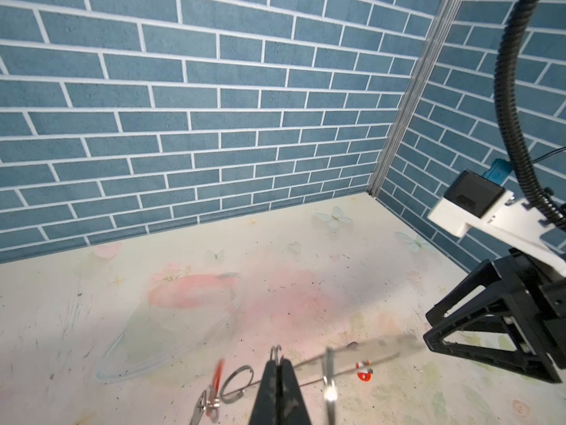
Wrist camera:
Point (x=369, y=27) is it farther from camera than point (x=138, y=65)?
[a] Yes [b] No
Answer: [a] Yes
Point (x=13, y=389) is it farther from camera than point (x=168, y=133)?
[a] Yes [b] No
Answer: [b] No
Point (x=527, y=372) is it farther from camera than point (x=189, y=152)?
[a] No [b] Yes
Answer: [a] No
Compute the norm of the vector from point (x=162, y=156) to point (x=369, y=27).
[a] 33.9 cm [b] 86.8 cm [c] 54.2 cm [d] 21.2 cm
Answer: [c] 54.2 cm
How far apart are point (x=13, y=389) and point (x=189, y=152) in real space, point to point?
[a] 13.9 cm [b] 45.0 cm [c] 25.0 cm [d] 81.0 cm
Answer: [b] 45.0 cm
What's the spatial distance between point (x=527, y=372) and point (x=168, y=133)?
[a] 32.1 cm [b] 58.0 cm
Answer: [b] 58.0 cm
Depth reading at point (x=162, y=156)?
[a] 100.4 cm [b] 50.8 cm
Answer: [b] 50.8 cm
